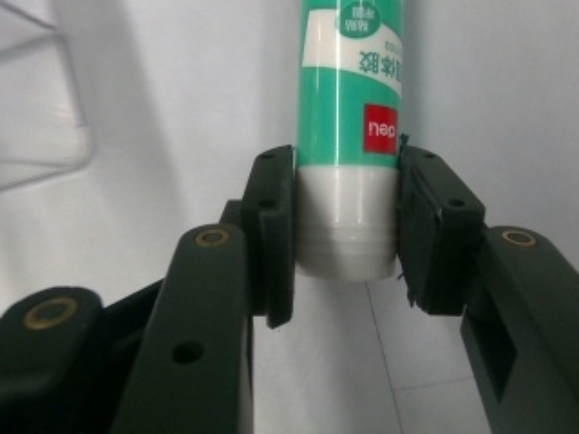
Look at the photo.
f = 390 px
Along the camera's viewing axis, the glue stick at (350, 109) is 8.2 cm out.
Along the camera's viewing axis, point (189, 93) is 12.7 cm out.
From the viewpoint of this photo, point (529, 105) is 10.5 cm away.
